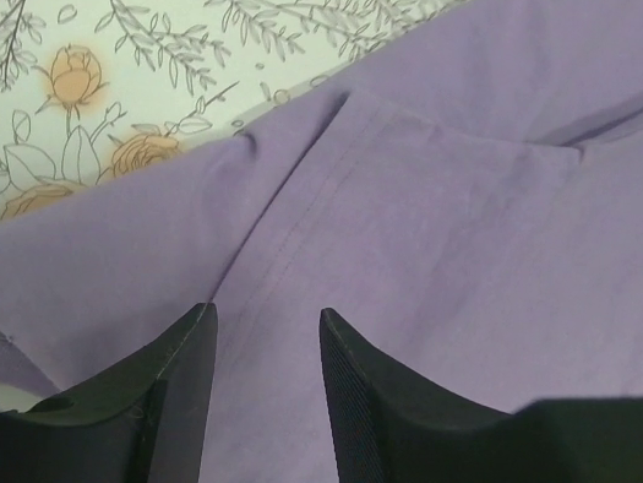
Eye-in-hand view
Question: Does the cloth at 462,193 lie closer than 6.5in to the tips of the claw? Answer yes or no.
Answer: Yes.

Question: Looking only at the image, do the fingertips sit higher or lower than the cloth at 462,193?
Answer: Lower.

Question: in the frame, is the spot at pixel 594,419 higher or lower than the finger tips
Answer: Lower.

